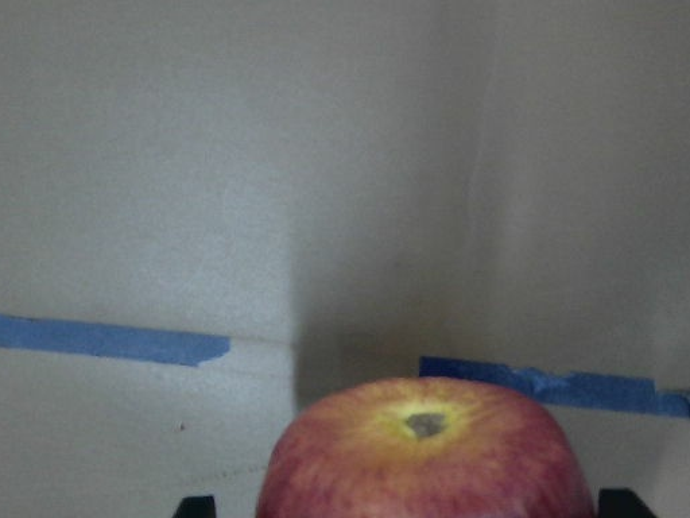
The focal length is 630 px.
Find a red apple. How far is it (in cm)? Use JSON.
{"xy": [427, 490], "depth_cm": 11.6}
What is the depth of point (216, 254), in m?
0.161
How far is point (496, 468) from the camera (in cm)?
12.1
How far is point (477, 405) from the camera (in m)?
0.142
